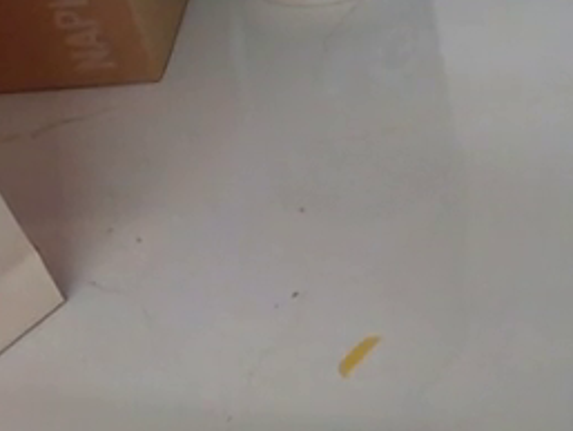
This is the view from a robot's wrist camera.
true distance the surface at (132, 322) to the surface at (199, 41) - 11 cm
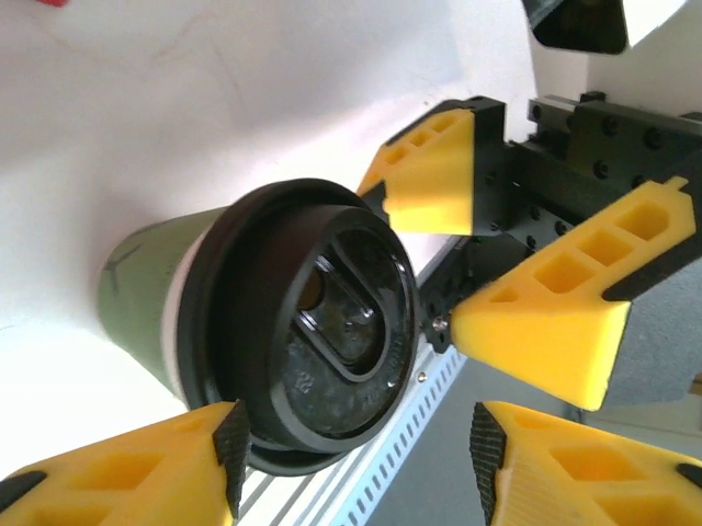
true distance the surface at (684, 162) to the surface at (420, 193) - 9 cm
